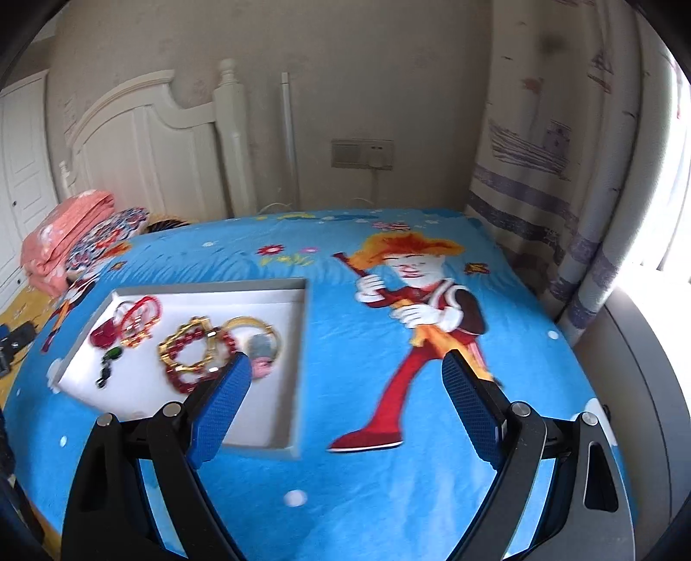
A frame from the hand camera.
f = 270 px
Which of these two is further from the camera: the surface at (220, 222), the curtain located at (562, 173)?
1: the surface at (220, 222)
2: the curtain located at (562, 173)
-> 1
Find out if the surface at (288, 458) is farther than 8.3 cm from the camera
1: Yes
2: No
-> 1
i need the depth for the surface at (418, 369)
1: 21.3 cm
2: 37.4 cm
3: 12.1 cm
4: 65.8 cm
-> 1
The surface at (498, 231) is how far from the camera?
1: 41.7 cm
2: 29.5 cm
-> 1
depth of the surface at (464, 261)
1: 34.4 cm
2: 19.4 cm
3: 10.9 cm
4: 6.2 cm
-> 1
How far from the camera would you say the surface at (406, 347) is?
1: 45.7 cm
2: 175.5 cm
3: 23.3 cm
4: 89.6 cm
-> 3
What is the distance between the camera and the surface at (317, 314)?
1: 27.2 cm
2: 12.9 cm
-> 1
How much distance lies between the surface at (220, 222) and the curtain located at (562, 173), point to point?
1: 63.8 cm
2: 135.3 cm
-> 1
